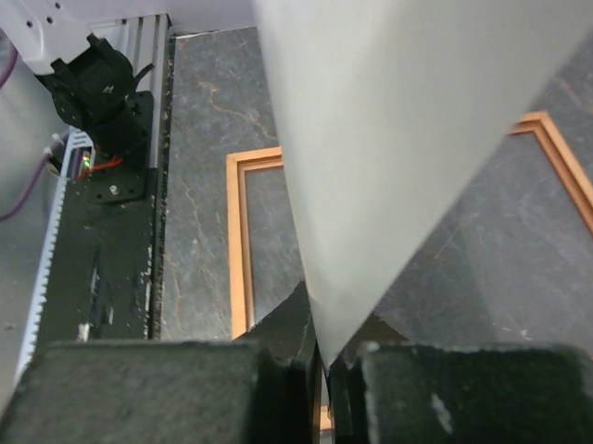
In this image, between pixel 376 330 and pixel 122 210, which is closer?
pixel 376 330

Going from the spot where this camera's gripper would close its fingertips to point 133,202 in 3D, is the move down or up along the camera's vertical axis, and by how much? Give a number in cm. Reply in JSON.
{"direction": "up", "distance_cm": 4.3}

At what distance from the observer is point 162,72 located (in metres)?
0.65

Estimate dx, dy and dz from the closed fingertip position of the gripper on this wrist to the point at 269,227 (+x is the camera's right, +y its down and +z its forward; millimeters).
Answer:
(-42, -12, 334)

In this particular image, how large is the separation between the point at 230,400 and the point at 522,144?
0.58 metres

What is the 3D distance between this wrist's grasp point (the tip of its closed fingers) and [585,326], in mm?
380

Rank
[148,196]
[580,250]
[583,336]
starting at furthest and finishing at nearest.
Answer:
1. [148,196]
2. [580,250]
3. [583,336]

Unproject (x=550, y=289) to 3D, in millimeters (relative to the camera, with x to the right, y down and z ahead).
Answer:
(274, 72, 408)

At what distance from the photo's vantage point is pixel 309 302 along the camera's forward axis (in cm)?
10.2

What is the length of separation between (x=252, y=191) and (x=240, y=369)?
48.3 cm

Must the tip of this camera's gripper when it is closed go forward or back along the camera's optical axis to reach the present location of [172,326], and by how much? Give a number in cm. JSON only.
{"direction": "forward", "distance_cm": 28.2}

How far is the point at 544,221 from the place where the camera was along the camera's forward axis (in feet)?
1.48

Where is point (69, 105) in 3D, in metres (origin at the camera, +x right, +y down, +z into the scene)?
(-0.247, -0.127, 0.455)

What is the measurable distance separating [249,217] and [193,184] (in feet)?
0.31

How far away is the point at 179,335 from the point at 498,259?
1.170ft

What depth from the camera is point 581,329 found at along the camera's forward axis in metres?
0.38

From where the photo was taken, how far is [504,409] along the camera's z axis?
2.9 cm

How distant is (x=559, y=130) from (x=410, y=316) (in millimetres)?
348

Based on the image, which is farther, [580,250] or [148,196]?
[148,196]

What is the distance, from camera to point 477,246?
0.44m

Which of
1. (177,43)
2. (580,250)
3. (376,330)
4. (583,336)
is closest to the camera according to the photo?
(376,330)

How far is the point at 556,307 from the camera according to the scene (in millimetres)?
397

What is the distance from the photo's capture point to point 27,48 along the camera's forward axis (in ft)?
1.36

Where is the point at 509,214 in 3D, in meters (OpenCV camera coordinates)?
(0.255, -0.010, 0.460)

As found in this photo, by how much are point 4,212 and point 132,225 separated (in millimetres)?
173

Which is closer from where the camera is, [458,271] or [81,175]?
[458,271]

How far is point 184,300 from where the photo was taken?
44.5 centimetres
